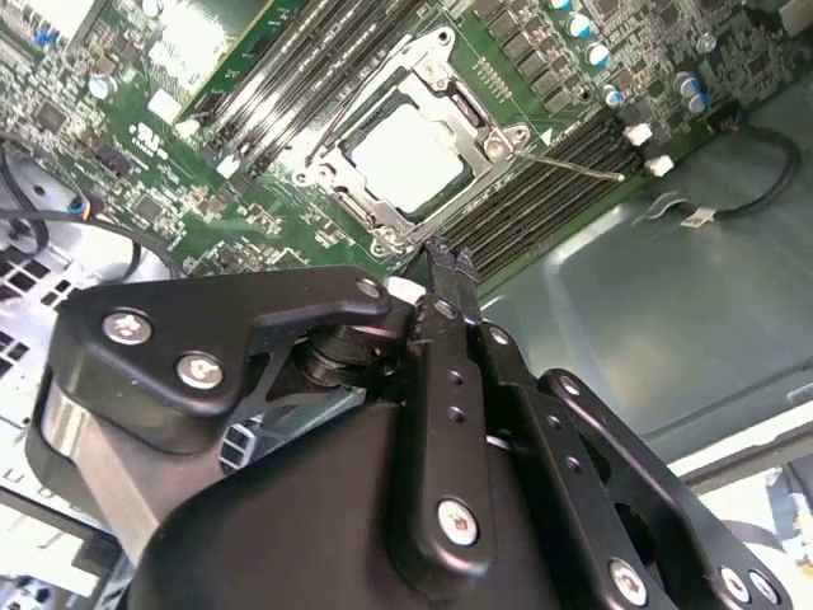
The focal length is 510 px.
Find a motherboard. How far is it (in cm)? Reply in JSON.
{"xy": [277, 134], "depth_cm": 23.9}
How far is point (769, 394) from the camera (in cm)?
15.1
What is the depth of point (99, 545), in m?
0.296
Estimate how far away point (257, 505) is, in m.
0.060
